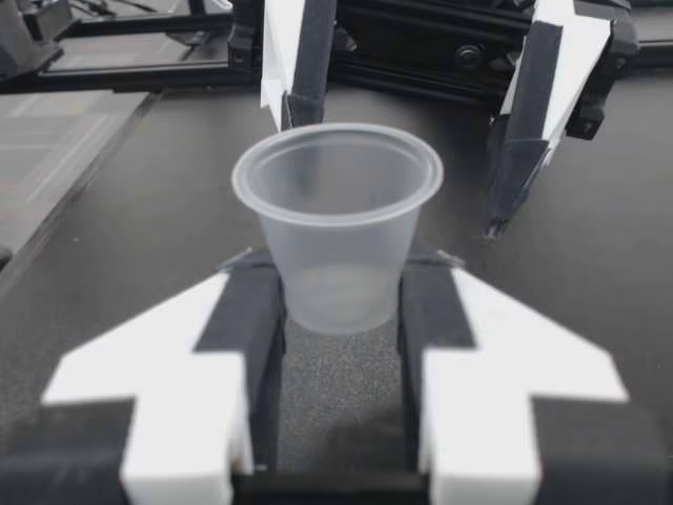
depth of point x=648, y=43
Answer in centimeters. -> That's 59.0 centimeters.
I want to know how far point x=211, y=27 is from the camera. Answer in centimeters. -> I'd estimate 82.1 centimeters.
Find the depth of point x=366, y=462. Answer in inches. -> Roughly 11.4 inches.
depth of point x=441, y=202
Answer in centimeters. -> 45.9 centimeters.
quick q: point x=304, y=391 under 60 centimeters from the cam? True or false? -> true
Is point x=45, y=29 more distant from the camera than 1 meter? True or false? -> false
